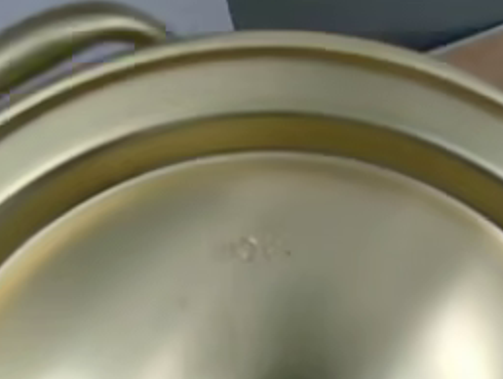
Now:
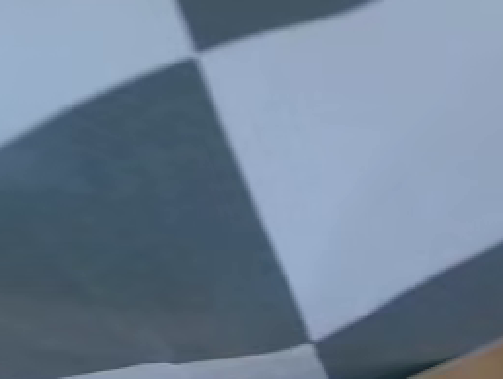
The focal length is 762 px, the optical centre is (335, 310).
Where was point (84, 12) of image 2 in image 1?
out of view
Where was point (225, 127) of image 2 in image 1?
out of view
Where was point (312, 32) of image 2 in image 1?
out of view
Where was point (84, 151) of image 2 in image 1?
out of view
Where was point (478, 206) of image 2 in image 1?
out of view
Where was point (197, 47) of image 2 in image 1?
out of view
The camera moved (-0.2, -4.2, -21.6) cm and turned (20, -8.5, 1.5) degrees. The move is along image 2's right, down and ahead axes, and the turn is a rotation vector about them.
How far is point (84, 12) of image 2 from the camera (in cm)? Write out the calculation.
Same point in image 1: out of view, so can't triangulate
Depth ≈ 23.4 cm
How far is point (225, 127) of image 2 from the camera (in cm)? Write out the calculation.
Same point in image 1: out of view, so can't triangulate
Depth ≈ 28.6 cm
